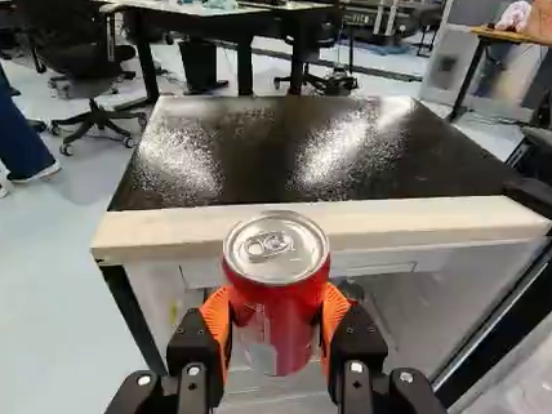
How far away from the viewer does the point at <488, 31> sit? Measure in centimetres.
247.4 centimetres
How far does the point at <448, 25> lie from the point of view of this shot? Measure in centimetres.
293.3 centimetres
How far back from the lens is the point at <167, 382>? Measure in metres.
0.119 metres
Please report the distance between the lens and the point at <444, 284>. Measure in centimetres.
43.9 centimetres
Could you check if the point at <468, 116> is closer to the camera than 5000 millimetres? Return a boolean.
true
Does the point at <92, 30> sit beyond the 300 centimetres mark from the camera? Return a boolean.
false
